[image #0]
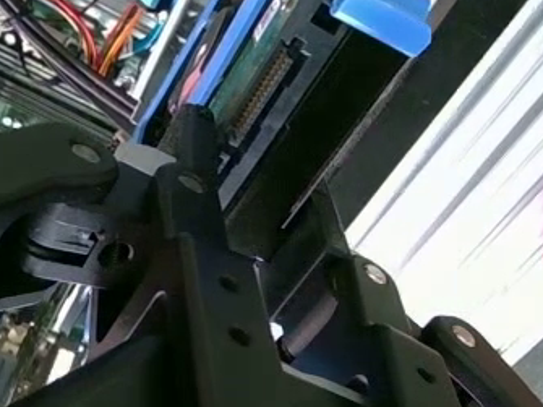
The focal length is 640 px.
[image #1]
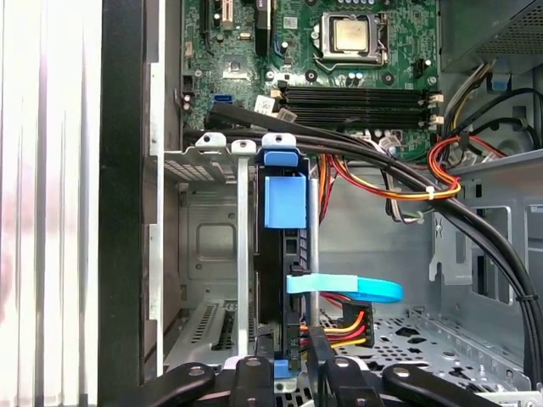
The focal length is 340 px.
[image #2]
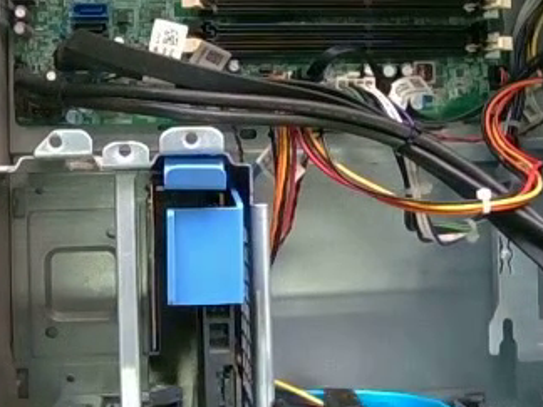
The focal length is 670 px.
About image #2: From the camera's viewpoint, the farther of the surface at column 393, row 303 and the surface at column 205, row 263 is the surface at column 393, row 303.
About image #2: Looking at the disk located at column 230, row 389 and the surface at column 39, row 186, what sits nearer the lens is the disk located at column 230, row 389.
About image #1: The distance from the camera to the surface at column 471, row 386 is 18.8 cm.
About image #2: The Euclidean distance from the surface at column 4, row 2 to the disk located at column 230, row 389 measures 20.6 cm.
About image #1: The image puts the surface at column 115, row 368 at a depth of 14.6 cm.
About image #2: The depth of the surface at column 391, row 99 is 29.7 cm.
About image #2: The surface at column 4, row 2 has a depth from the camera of 28.7 cm.
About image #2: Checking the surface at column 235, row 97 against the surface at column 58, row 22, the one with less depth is the surface at column 235, row 97.
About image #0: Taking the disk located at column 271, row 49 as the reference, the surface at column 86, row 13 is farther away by 25.3 cm.
